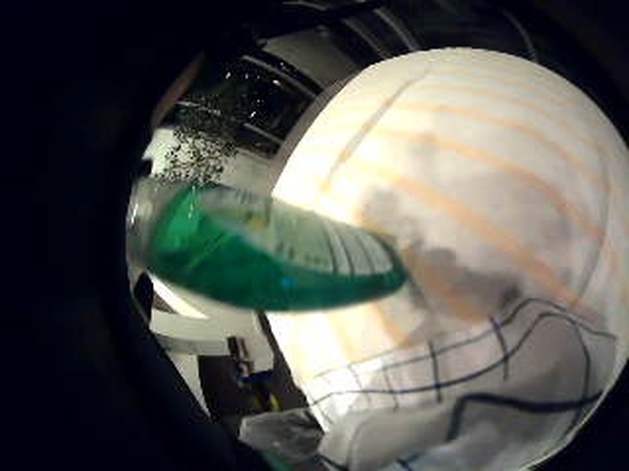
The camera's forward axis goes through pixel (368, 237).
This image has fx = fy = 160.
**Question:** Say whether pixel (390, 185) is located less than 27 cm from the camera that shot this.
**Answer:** yes

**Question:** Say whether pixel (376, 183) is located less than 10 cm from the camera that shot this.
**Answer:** no

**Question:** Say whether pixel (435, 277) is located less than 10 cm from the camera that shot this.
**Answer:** no

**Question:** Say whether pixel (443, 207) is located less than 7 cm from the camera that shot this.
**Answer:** no

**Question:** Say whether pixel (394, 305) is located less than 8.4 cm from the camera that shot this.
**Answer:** no

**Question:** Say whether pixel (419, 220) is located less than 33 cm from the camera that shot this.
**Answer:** yes

